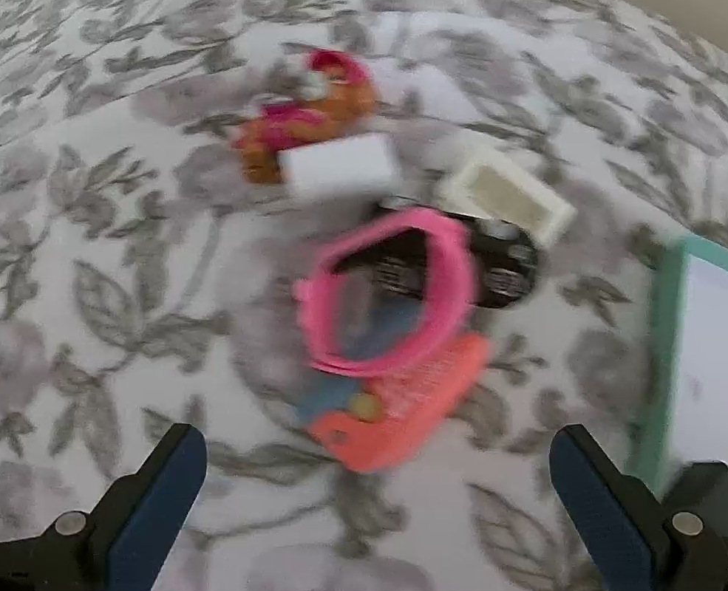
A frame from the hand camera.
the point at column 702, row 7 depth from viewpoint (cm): 27.1
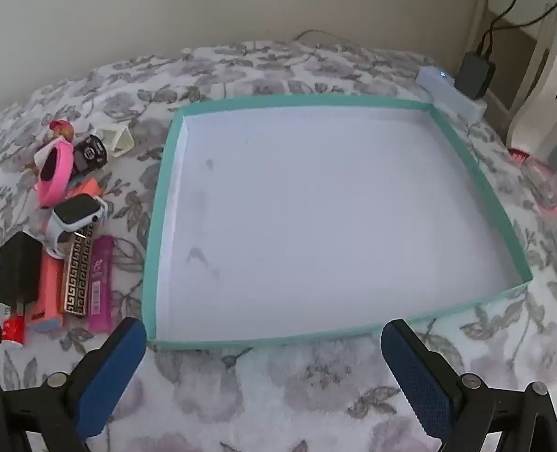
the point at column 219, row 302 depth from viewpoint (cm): 18.6
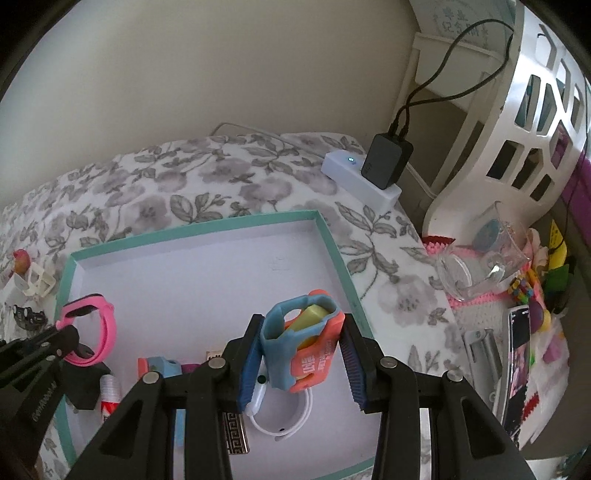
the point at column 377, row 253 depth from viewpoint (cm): 24.7
